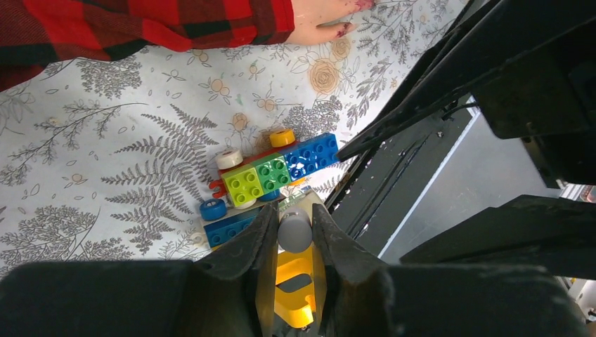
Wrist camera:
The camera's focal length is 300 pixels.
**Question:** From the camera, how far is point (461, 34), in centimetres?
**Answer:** 13.3 centimetres

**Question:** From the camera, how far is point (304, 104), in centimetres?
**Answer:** 36.0 centimetres

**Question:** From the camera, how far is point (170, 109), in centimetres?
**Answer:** 29.7 centimetres

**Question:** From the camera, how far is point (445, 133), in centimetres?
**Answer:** 47.2 centimetres

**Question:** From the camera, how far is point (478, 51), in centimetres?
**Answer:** 10.2 centimetres

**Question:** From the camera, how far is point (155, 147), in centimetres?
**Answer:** 29.9 centimetres

